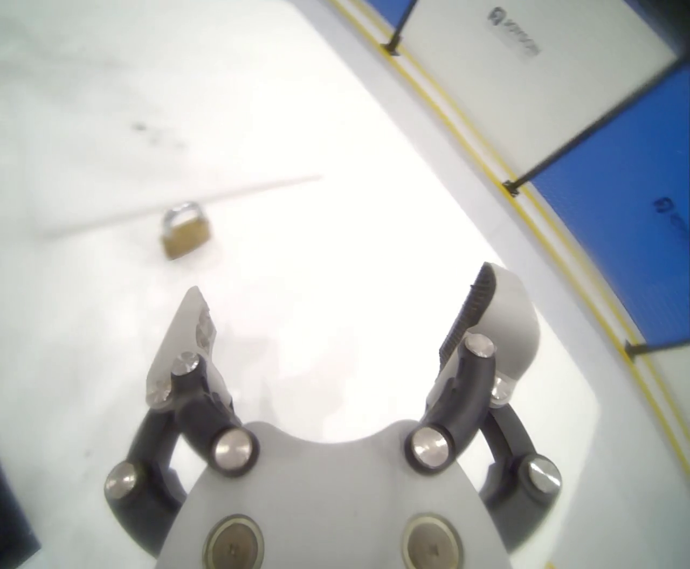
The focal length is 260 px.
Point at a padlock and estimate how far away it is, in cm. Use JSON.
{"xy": [184, 231], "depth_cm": 22.0}
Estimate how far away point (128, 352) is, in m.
0.20
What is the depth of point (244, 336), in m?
0.24
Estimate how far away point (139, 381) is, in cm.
19.6
